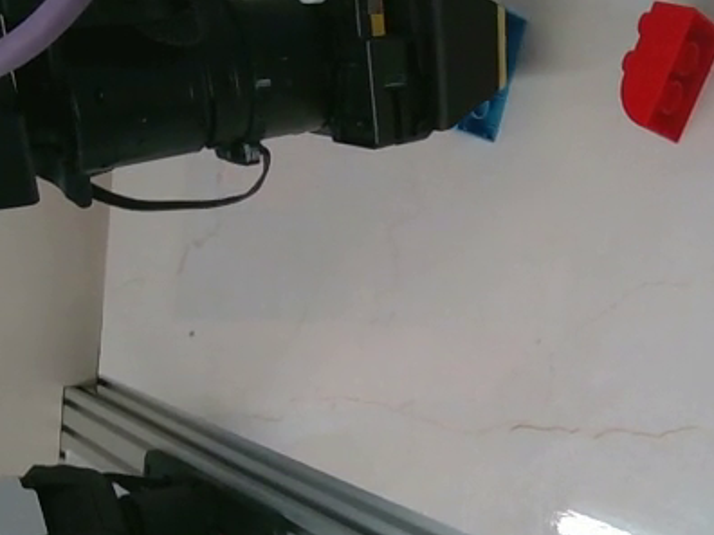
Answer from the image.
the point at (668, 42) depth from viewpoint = 273 mm
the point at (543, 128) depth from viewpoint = 353 mm
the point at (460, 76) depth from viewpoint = 305 mm
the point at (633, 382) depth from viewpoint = 304 mm
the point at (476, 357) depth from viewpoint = 373 mm
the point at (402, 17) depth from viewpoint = 296 mm
